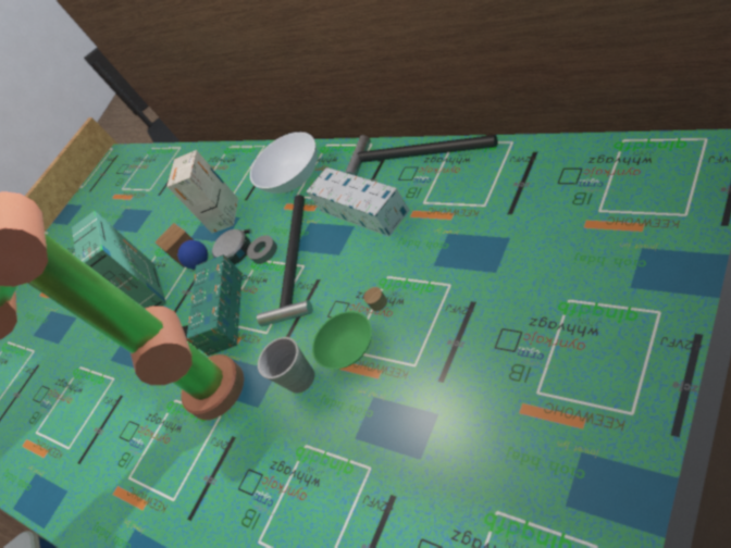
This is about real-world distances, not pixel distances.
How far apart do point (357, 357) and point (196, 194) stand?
58.5 centimetres

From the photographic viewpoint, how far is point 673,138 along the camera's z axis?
111.2 centimetres

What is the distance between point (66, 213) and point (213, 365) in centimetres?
104.4

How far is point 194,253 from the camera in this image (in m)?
1.45

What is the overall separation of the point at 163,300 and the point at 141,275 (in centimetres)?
7.3

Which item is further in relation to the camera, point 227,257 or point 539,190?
point 227,257

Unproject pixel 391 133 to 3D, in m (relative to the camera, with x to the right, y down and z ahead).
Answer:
(0.069, -0.383, 1.784)

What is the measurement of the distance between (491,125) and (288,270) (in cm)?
64.3

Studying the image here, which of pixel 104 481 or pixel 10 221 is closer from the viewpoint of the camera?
pixel 10 221

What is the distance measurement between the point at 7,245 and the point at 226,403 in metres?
0.48

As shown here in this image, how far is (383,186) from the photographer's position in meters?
1.27

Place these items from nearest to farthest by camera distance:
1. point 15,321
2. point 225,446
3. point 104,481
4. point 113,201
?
point 15,321, point 225,446, point 104,481, point 113,201

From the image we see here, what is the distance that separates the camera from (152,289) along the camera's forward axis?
1.45 metres

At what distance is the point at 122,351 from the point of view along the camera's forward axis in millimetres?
1443

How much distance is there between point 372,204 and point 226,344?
1.291 ft

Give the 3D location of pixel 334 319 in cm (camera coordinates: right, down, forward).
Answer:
(-5.6, 8.1, 117.7)

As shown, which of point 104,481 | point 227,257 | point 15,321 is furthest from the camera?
point 227,257

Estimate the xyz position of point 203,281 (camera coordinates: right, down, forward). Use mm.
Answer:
(-331, 14, 1342)

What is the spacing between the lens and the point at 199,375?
45.49 inches

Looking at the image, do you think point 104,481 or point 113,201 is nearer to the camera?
point 104,481

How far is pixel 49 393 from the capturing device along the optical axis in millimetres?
1473

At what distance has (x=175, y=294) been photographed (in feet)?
4.86

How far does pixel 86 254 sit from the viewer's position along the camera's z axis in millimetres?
1346
